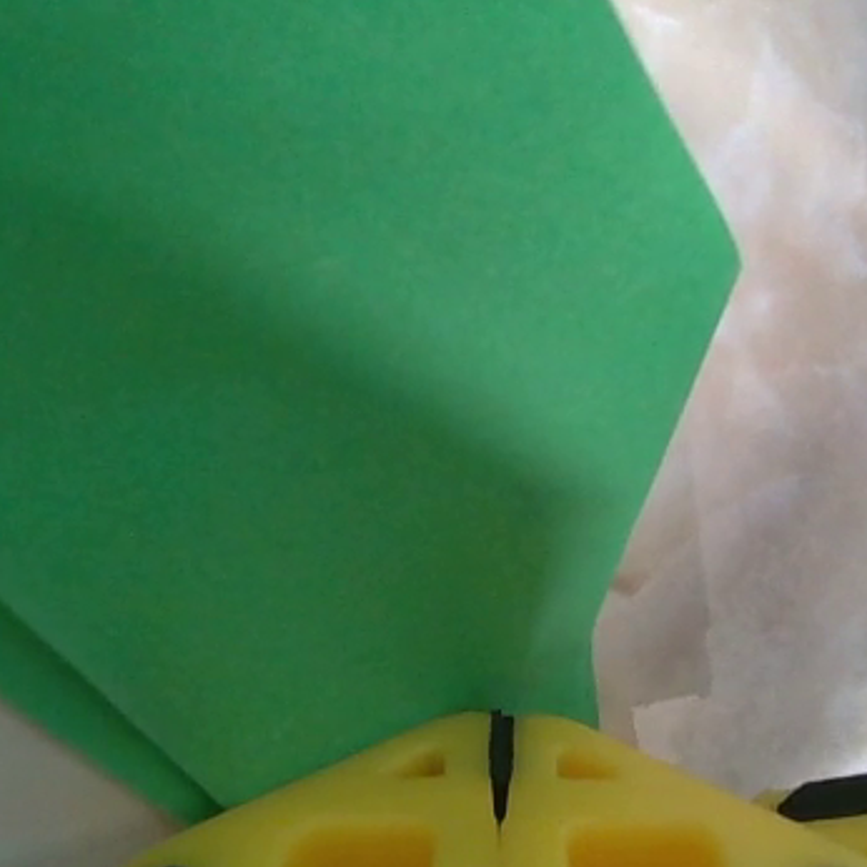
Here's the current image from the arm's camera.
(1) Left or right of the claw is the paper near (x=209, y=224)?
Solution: left
